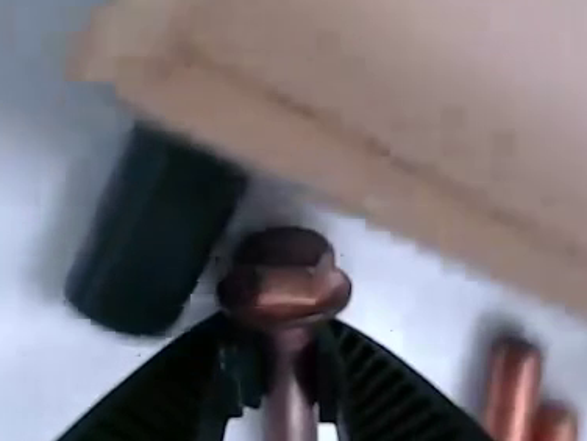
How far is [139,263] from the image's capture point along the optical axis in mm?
96

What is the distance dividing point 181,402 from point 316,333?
0.077 feet

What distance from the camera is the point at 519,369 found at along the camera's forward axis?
11.6 centimetres

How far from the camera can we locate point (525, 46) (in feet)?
0.342

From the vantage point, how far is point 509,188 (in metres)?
0.111

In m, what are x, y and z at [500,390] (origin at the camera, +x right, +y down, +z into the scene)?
(0.035, 0.028, 0.119)

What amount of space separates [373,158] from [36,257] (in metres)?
0.053

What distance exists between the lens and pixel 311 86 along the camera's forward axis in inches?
4.02

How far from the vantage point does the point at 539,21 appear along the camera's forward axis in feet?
0.339

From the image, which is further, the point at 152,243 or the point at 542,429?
the point at 542,429

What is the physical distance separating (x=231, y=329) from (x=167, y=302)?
0.061 feet

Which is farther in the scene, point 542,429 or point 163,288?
point 542,429

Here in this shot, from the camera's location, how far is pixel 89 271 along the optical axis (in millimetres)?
98

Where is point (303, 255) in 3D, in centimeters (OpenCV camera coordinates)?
(0.1, 0.5, 10.2)

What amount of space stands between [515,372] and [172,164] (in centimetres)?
6.6

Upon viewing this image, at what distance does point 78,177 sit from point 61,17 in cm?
2.2

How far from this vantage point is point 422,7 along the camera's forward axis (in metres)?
0.101

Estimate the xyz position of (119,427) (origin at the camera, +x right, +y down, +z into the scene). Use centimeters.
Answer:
(-2.4, 2.8, 9.7)

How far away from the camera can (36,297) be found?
0.363ft
